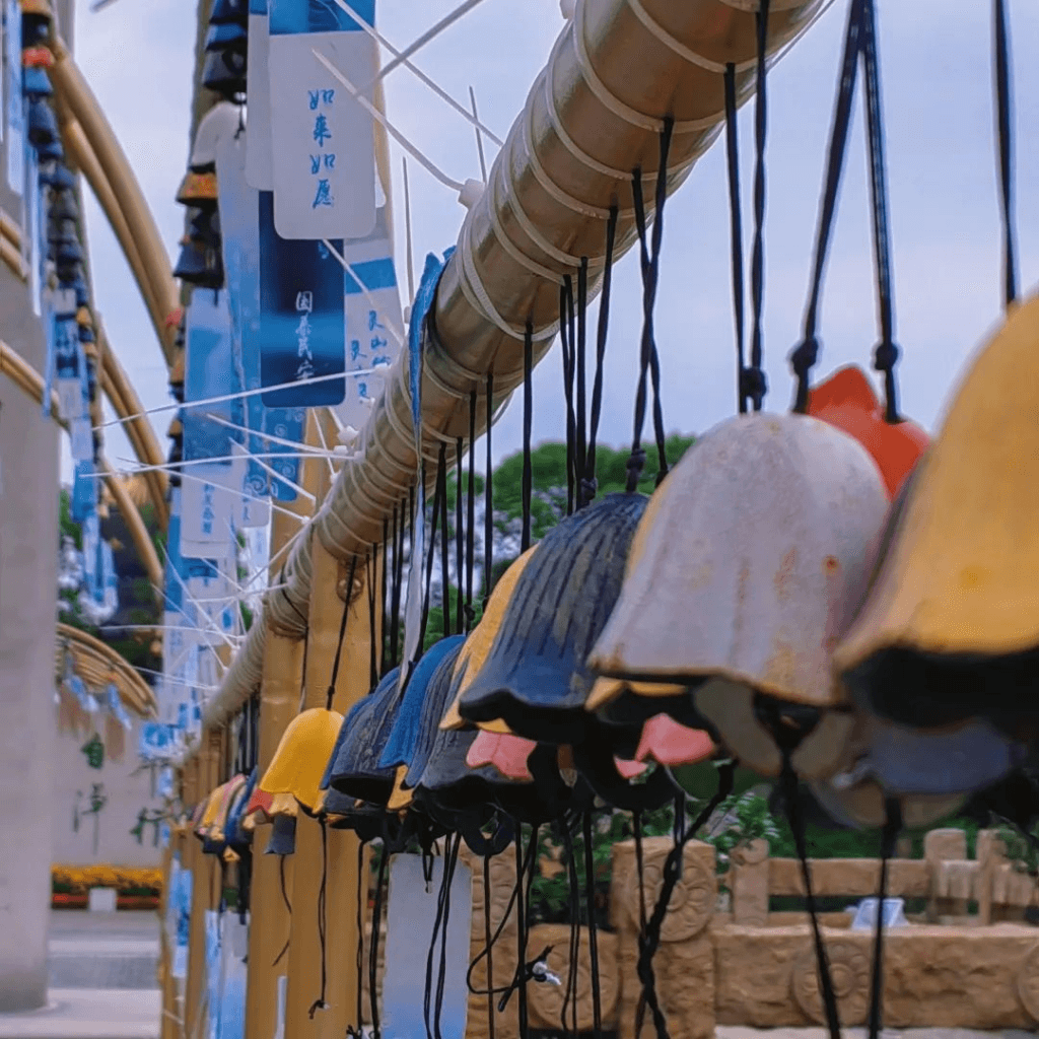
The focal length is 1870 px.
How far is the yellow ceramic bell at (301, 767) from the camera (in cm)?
316.2
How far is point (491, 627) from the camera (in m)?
1.448
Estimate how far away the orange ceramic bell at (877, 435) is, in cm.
110.5
